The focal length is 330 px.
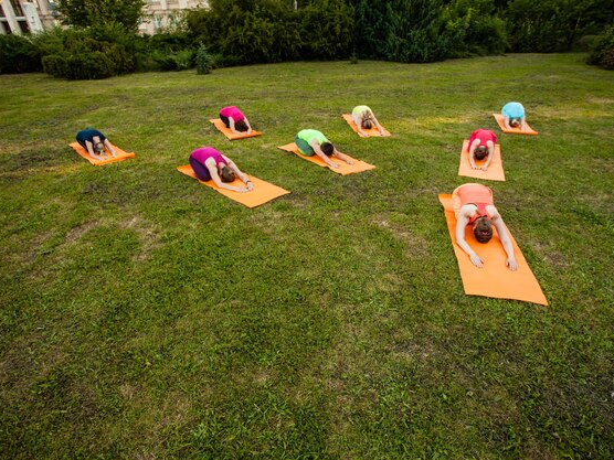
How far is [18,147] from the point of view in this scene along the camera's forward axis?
6.42 meters

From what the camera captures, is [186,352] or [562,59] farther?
[562,59]

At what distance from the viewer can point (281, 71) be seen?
1456 centimetres

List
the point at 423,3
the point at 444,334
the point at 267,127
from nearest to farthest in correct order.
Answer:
the point at 444,334 < the point at 267,127 < the point at 423,3

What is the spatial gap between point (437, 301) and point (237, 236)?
86.6 inches

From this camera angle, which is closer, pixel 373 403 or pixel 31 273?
pixel 373 403

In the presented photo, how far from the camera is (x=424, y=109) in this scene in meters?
8.27

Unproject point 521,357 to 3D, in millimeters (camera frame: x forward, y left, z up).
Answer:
(2366, -1594, -950)

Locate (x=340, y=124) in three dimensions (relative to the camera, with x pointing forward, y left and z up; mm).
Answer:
(7437, -777, 2407)

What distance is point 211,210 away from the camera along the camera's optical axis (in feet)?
14.0

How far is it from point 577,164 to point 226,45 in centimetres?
1564

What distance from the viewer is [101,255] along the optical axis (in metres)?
3.52

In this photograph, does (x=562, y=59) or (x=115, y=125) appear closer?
(x=115, y=125)

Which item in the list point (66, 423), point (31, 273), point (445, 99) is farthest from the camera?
point (445, 99)

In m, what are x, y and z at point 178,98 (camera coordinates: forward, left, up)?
(9.81, 3.75, 3.85)

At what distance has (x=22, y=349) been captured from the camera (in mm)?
2582

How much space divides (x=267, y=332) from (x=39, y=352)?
1695mm

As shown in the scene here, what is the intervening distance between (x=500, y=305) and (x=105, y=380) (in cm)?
314

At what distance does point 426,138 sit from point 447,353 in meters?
5.02

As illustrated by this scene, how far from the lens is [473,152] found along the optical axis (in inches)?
207

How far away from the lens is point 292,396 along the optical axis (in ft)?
7.20

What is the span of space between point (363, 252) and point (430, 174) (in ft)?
7.55

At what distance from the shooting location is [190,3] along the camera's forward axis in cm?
3250
